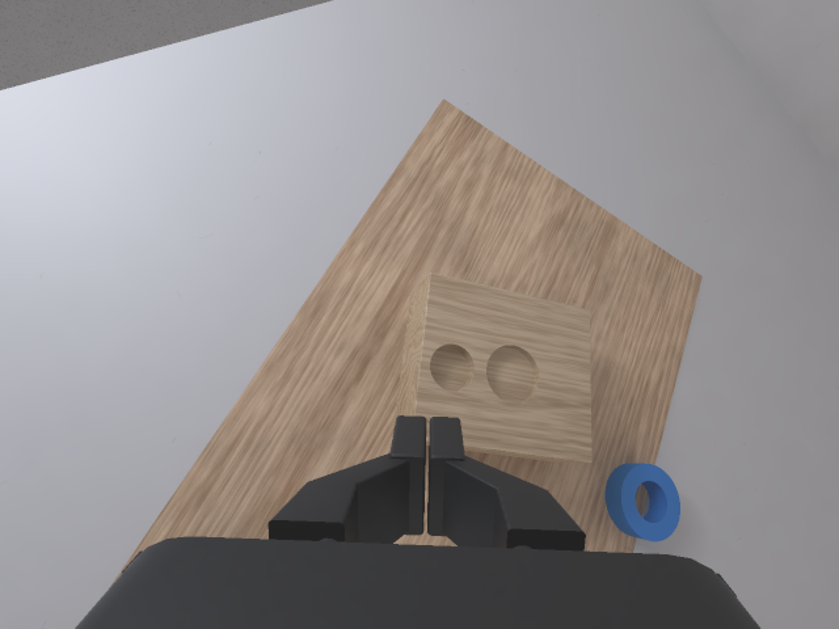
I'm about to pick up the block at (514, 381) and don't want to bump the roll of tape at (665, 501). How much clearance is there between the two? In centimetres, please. 5.5
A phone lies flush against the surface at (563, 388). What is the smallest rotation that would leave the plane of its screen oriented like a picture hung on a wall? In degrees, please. 90
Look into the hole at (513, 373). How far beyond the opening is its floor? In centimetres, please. 0.7
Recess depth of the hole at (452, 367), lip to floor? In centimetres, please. 1.0
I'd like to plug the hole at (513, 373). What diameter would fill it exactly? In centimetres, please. 4.3
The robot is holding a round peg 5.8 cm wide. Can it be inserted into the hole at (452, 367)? No.
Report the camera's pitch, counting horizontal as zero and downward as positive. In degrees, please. 66
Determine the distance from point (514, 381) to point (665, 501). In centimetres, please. 17.6
